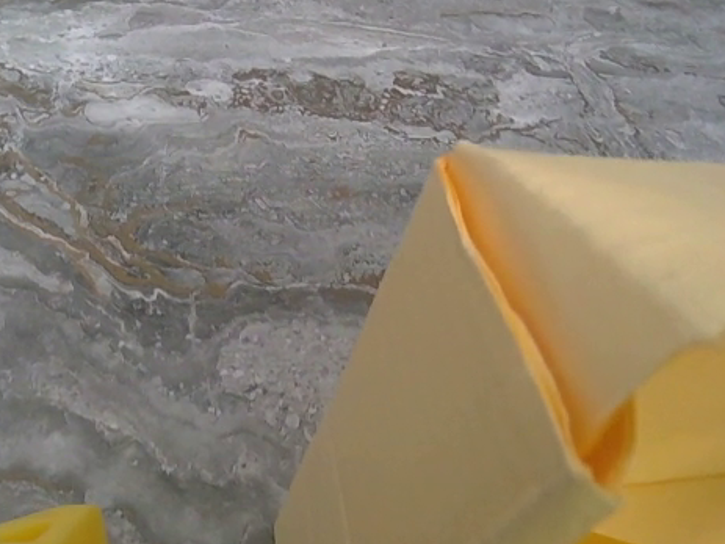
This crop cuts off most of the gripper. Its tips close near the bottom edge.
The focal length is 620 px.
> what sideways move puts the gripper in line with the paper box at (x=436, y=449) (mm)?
18 mm to the right
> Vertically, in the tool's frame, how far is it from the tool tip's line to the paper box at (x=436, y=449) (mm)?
27 mm up
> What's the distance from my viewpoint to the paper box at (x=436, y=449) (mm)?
approximately 70 mm
